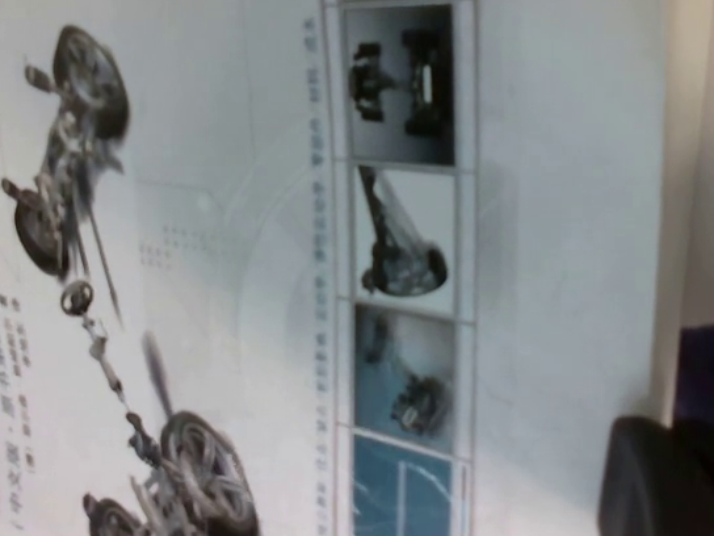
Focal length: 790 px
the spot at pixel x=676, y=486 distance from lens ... 9 centimetres
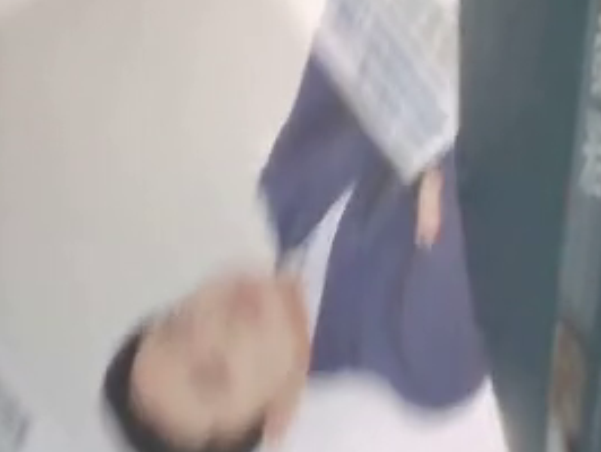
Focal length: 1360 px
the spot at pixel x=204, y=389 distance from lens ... 39 centimetres
